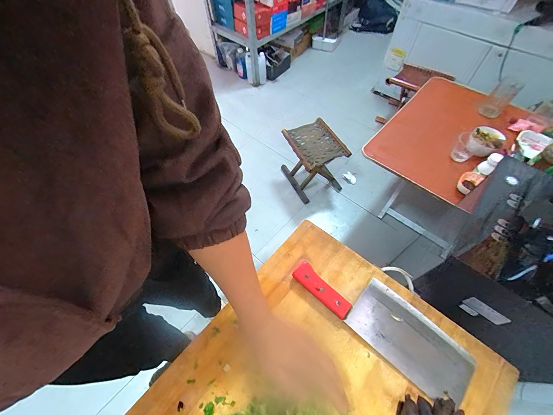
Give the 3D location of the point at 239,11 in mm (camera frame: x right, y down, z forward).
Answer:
(-242, -1270, 1617)

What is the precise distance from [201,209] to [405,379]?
1.127 feet

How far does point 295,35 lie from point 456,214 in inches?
71.54

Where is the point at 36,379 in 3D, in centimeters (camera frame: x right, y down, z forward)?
(-15.2, 10.9, 15.8)

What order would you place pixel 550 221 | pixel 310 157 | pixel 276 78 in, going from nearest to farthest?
pixel 550 221
pixel 310 157
pixel 276 78

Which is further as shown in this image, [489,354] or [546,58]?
[546,58]

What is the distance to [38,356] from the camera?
0.497ft

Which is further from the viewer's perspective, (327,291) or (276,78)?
(276,78)

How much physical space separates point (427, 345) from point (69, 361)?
40.3 centimetres

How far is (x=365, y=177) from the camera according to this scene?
1482 mm

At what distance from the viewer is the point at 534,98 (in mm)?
1726

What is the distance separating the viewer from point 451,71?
6.190 feet

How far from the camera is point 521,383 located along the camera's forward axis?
1.811ft

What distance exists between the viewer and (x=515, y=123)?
40.02 inches

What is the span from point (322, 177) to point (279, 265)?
1.042m

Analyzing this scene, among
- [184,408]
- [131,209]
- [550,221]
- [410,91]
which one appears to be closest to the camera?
[131,209]

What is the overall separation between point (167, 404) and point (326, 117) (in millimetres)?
2050

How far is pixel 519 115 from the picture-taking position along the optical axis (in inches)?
40.76

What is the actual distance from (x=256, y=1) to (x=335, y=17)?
0.814m

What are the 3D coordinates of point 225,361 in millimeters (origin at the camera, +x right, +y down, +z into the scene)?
(-71, 214, 346)

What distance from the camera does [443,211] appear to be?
3.836 feet

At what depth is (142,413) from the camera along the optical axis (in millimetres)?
321
